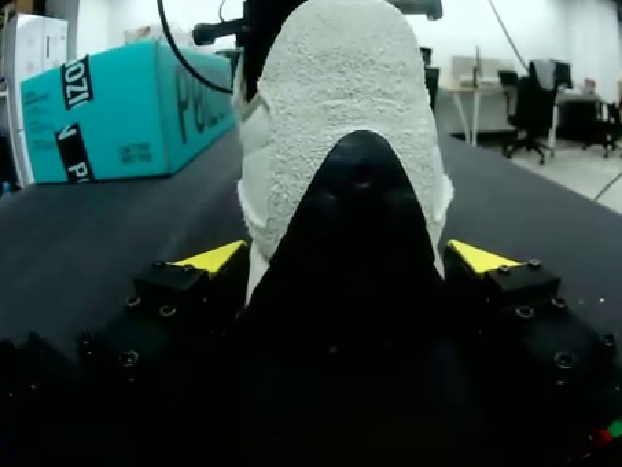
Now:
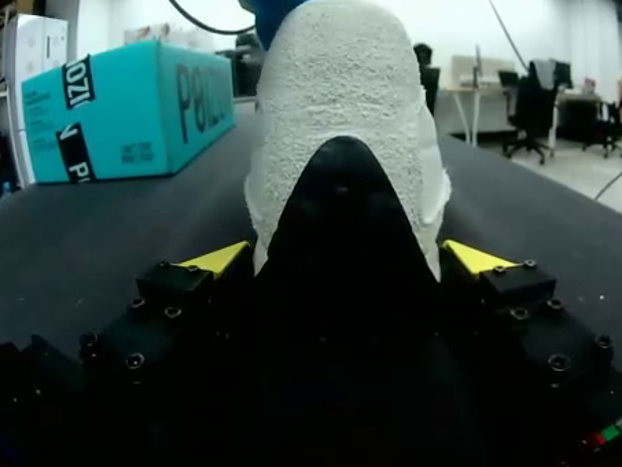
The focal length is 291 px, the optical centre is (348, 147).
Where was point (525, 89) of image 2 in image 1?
[524, 90]
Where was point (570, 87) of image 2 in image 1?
[570, 87]
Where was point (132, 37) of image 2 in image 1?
[131, 37]
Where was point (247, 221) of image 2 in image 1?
[241, 224]
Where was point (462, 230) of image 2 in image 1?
[463, 230]
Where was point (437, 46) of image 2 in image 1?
[436, 46]
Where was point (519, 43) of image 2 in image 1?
[519, 43]
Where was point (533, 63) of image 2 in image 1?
[533, 64]
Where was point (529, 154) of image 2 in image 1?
[529, 154]
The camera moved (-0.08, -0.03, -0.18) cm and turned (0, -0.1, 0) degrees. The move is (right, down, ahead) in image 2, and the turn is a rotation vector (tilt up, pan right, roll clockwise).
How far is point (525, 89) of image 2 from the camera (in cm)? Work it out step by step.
Match in image 1: (524, 90)
Lens distortion: too large to triangulate
Depth by eye ≈ 251.5 cm
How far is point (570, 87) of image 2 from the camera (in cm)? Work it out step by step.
Match in image 1: (570, 87)
Lens distortion: too large to triangulate
Depth by eye ≈ 345.2 cm
